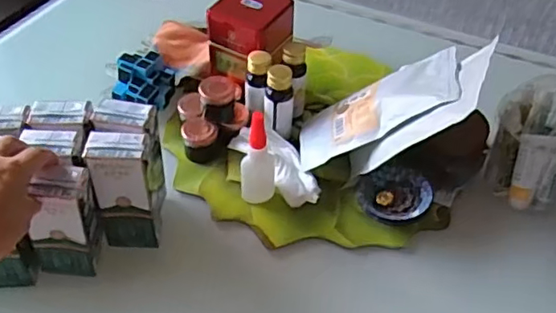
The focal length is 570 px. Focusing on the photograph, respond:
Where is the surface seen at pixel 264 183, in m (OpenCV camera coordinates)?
(-0.015, 0.030, 0.633)

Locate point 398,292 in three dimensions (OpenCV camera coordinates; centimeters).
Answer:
(12.9, 14.7, 61.7)

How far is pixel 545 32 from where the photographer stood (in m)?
1.44

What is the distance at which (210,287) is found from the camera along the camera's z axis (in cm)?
62.8

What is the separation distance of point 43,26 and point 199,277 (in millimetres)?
563

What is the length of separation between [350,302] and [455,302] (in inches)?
4.46

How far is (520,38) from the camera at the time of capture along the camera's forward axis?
1.47m

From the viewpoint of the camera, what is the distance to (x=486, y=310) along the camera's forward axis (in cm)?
61.6

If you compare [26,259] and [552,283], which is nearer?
[26,259]

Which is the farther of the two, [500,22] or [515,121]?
[500,22]

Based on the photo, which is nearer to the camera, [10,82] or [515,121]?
[515,121]

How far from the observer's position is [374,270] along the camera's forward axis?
2.041 ft

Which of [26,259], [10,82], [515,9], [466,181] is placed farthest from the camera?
[515,9]

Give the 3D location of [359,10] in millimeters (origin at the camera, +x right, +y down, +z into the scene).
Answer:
(143, -256, 1004)

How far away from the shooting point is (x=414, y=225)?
0.63 metres

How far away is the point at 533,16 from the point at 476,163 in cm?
91.5

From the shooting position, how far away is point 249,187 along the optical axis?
0.63 m

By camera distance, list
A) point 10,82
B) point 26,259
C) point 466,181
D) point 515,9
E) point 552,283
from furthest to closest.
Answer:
point 515,9 → point 10,82 → point 466,181 → point 552,283 → point 26,259

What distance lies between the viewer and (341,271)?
0.62 m

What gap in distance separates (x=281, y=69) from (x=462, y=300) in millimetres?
325

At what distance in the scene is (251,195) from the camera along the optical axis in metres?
0.64

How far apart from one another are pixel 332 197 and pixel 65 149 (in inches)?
11.79

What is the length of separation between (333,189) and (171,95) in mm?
258
